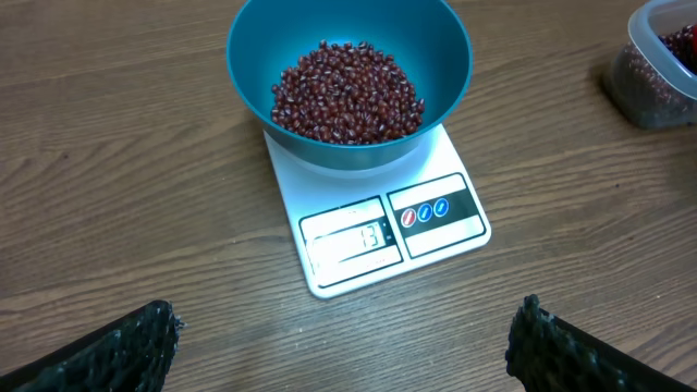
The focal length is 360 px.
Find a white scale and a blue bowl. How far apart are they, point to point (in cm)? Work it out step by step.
White scale: at (388, 218), depth ≈ 27.9 cm
Blue bowl: at (412, 27), depth ≈ 29.0 cm
Gap across the image ≈ 15.8 cm
Depth gap = 29.0 - 27.9 = 1.1 cm
Total distance = √(gap across the image² + depth gap²) = √(15.8² + 1.1²) = 15.8 cm
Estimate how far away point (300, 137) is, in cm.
20.7
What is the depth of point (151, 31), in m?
0.376
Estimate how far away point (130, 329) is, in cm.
7.7
